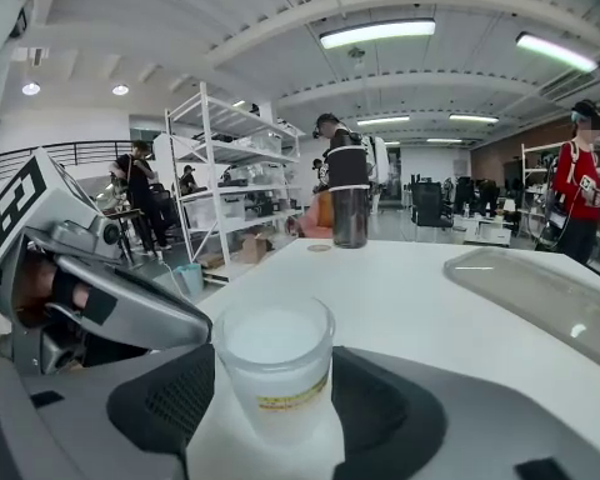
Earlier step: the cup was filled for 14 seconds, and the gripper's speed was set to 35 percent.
Query: What's the z-distance of point column 375, row 300 from the camera?
Result: 23 centimeters
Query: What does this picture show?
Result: A wide-angle view from a gripper shows a translucent plastic cup close to the camera, with a white table and a busy workshop beyond it.
Query: I'm trying to figure out if point column 283, row 221 or point column 244, row 150 is closer to the camera. Which?
Result: point column 244, row 150
Query: How much more depth does point column 246, row 263 have than the dark flask near column 349, row 213?
Result: 169 centimeters
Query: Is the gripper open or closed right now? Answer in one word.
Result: Open
Query: Tell me the distance between point column 246, row 263 and the dark flask near column 349, row 213.
Result: 187 centimeters
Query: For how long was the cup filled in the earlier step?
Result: The cup was filled for 14 seconds.
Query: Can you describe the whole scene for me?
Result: A translucent cup with a small printed label sits close to the camera between the dark parts of a gripper, and a white table behind it holds a dark bottle and a clear, tray-like item. Beyond the table is a large indoor workspace with white metal shelving, office chairs and bright ceiling lights. Several people are around the room, including one in red at the right edge.
